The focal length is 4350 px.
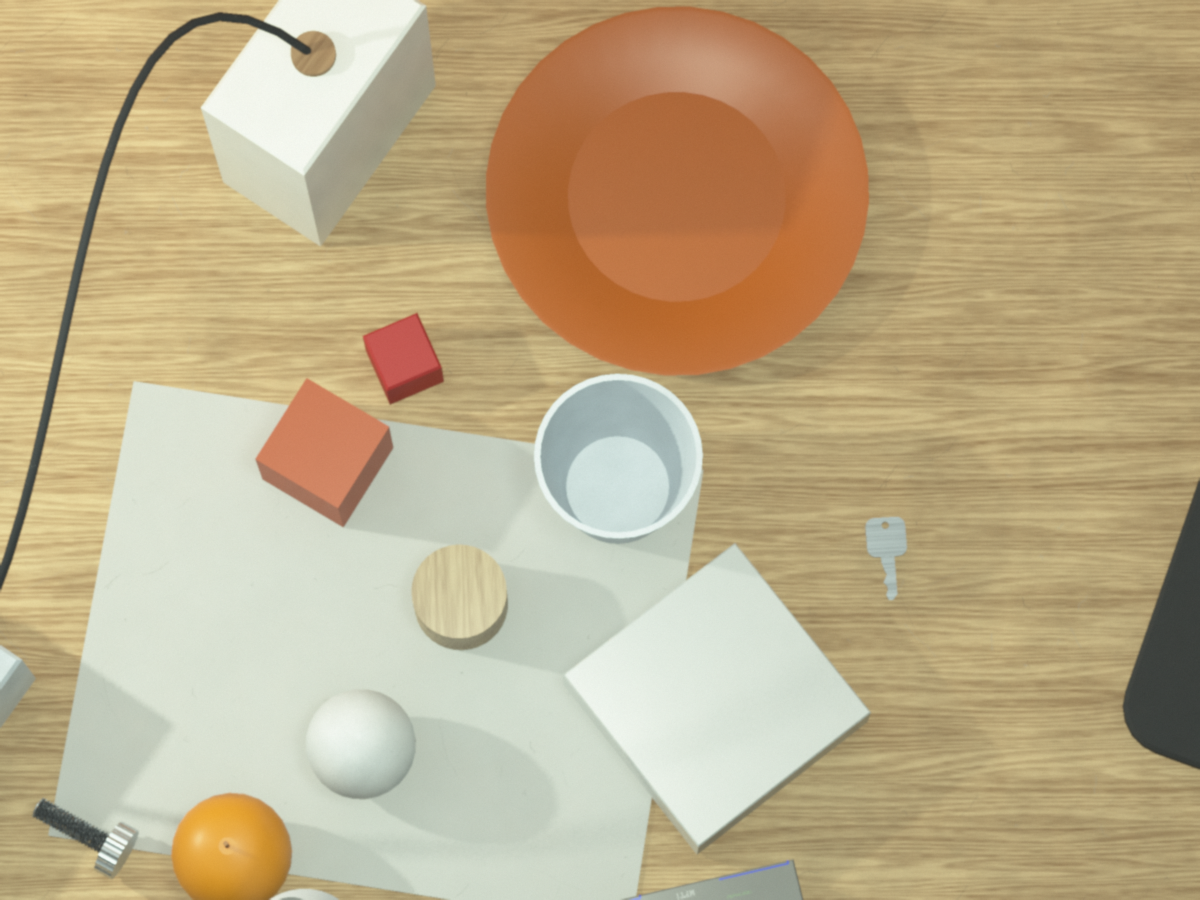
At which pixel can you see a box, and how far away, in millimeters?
(716, 698), 2244 millimeters

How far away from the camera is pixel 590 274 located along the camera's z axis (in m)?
2.323

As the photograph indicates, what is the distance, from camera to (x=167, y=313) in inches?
91.50

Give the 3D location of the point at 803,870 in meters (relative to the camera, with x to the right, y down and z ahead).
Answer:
(0.106, 0.219, 2.259)

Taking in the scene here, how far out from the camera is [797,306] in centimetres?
231.0

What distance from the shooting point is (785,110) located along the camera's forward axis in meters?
2.339

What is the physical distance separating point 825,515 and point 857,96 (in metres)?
0.232

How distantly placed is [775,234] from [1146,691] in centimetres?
31.4

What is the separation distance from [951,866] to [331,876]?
322 millimetres

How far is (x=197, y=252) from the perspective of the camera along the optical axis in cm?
233.2

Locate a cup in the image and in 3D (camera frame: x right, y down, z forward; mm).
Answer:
(618, 457), at (10, 4, 2301)

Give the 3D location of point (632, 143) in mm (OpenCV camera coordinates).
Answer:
(18, -165, 2341)

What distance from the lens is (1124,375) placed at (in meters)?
2.317

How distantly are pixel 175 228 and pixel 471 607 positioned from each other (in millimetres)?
271

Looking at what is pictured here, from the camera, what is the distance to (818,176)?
233.0cm

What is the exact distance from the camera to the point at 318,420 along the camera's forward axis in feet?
7.408
